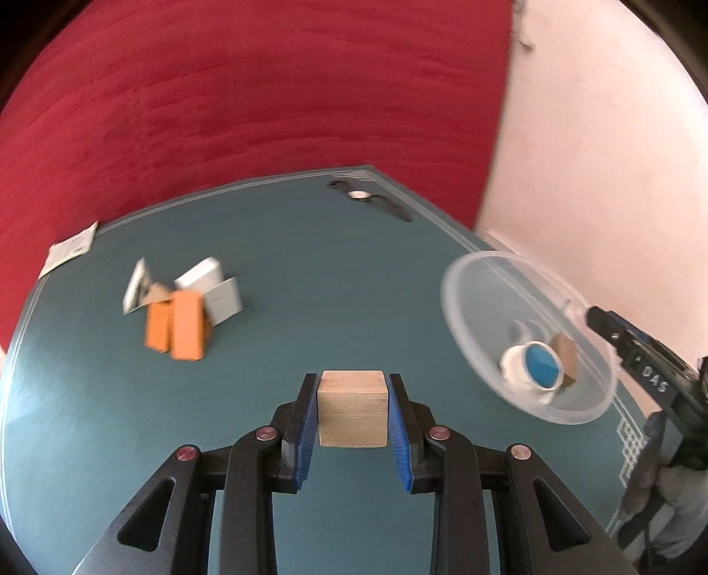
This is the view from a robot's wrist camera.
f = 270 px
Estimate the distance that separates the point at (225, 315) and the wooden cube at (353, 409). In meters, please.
0.175 m
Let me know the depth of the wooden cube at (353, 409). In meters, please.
0.106 m
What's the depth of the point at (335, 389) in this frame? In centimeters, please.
10.7 cm
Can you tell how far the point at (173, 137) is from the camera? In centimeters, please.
34.7 cm
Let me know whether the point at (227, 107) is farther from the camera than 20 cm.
Yes
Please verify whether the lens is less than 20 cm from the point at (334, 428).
Yes
